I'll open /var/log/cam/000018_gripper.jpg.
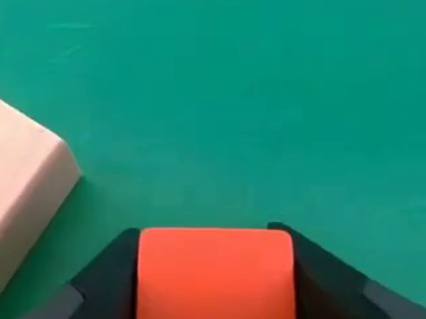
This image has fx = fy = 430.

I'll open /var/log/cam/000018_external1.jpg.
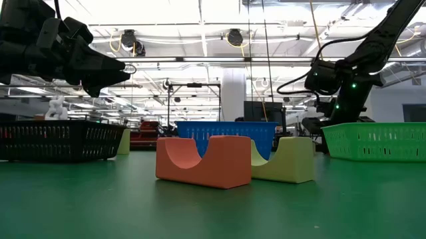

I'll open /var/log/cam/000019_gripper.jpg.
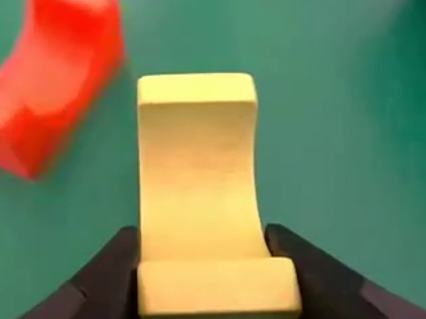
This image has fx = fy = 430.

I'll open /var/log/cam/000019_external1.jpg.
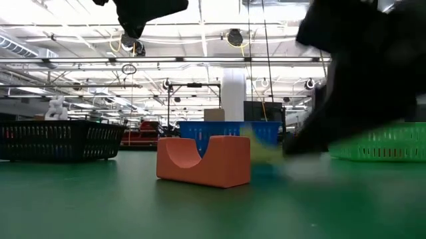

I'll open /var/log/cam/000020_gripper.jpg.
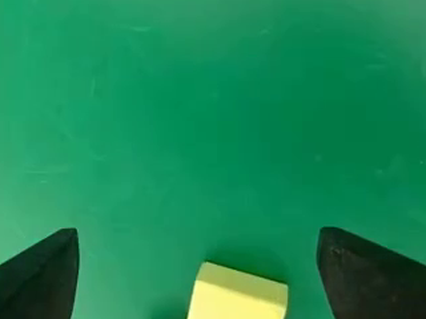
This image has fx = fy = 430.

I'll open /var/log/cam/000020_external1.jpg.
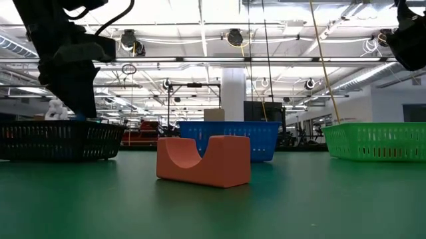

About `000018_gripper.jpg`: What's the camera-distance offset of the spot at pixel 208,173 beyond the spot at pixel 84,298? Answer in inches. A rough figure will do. 2 inches.
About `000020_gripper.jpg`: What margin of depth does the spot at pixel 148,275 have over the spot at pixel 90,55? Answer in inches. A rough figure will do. 1 inch.
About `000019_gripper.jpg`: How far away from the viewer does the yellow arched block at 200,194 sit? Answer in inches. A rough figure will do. 4 inches.
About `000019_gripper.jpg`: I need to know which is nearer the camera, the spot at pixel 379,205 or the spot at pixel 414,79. The spot at pixel 379,205.
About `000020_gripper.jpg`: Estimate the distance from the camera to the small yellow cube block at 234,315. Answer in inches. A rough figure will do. 6 inches.
